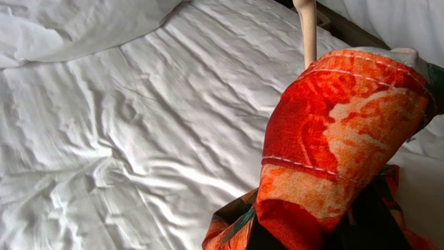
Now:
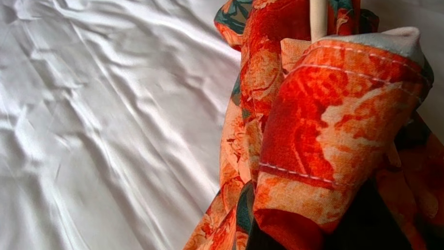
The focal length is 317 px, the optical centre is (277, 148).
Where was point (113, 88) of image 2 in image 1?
[171, 248]
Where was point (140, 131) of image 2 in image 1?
out of view
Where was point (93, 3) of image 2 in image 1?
[155, 168]
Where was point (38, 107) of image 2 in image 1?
out of view
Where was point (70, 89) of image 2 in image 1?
out of view
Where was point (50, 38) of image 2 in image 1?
[121, 203]
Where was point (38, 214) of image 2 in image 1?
out of view
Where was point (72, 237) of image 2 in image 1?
out of view
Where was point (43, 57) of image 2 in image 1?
[115, 221]
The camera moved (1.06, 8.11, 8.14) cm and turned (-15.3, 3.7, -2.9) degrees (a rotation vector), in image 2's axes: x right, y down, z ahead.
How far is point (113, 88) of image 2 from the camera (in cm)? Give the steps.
Same point in image 1: (171, 248)
Lens distortion: small
Corrected for the turn = (171, 248) rotated by (15.3, -3.7, 2.9) degrees = (150, 156)
Shift in y = 156 - 88 = 68 px
Pixels from centre = 156 - 148 = 8 px
Depth = (focal length × move down - pixels from centre × move ahead) / shift = (317 × 8.11 - 8 × 8.14) / 68 = (2570.87 - 65.12) / 68 = 2505.75 / 68 = 36.8 cm
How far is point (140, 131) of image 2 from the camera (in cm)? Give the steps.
Same point in image 1: out of view, so can't triangulate
Depth by eye ≈ 34.2 cm
